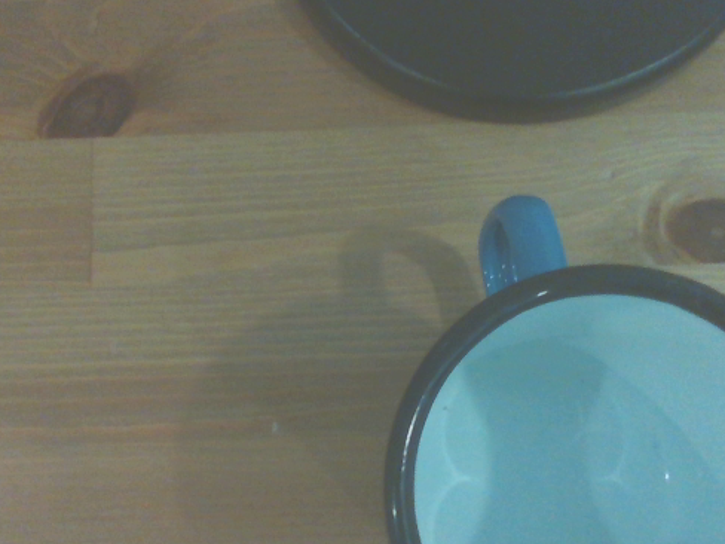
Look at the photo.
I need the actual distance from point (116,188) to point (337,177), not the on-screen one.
6.7 centimeters.
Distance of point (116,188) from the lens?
27.3 centimeters.
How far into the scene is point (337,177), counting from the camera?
27.4 centimeters.
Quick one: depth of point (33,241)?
26.9 centimeters.
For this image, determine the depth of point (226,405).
25.8 centimeters.
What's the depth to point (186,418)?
25.8 centimeters.
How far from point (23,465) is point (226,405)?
6.1 centimeters.
